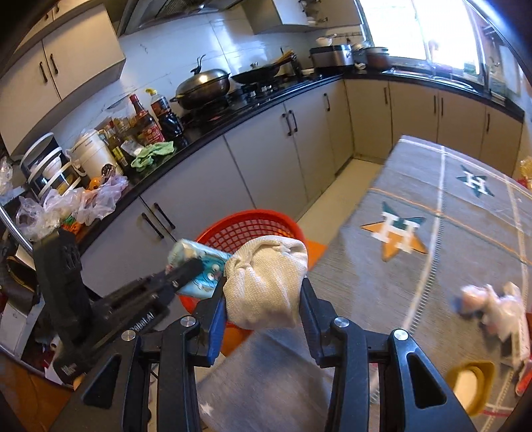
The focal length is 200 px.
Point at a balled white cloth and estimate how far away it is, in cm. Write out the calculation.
Position in the image: (265, 273)
Endpoints: (262, 328), (267, 235)
Size in the image = √((267 − 262)² + (328 − 235)²) = 93 px
Physical size ≈ 5.3 cm
Depth = focal length × physical size / size in the image = 200 × 5.3 / 93 = 11.4 cm
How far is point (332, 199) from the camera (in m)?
1.382
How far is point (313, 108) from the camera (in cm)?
103.6
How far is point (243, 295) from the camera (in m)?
0.098
